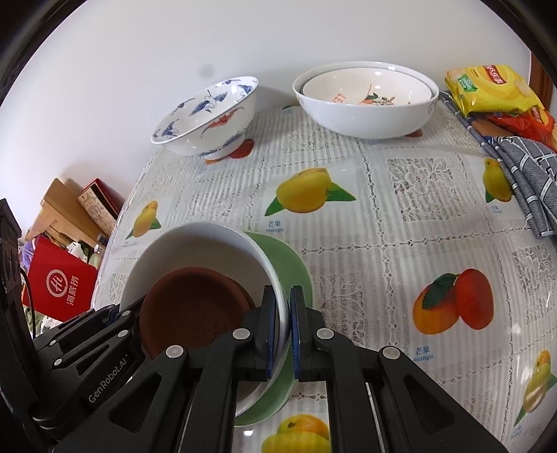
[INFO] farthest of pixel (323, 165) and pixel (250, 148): pixel (250, 148)
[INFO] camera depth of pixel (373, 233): 175 mm
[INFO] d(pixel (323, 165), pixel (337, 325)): 168 mm
